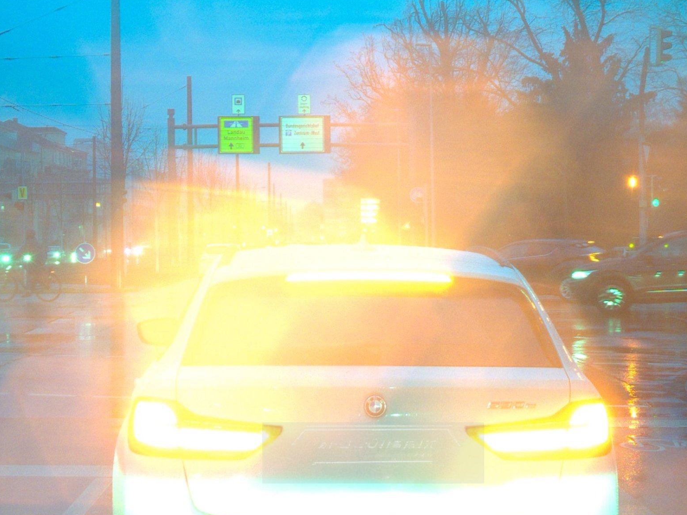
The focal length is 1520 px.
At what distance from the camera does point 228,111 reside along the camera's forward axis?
69.1 m

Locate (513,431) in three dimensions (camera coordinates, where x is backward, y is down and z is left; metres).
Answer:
(-4.88, 0.56, -0.54)

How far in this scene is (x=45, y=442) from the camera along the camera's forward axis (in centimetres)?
480

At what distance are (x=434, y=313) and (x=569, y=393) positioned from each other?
0.51 meters

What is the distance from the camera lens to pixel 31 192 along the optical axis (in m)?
48.4

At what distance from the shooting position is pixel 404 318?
491 cm

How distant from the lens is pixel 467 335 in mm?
4905

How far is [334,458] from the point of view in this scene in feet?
15.9

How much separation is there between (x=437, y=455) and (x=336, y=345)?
477 mm

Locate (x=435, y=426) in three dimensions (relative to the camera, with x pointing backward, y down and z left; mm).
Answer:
(-4864, 536, -294)

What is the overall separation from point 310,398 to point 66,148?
4056 centimetres

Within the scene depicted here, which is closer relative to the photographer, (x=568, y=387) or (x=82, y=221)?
(x=568, y=387)

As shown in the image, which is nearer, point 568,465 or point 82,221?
point 568,465

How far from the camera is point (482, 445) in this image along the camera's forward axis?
4.88 meters

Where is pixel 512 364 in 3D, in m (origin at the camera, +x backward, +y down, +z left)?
(-4.90, 0.34, -0.54)

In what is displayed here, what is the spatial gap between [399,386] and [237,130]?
6476 cm

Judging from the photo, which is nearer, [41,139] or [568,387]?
[568,387]

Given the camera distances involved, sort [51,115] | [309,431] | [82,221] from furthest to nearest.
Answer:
1. [51,115]
2. [82,221]
3. [309,431]

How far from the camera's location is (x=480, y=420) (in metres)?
4.87

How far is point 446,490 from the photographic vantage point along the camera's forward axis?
4863 mm

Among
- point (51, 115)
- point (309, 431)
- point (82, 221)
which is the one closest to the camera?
point (309, 431)

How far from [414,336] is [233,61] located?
64.8 meters

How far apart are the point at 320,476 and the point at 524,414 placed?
0.68 m
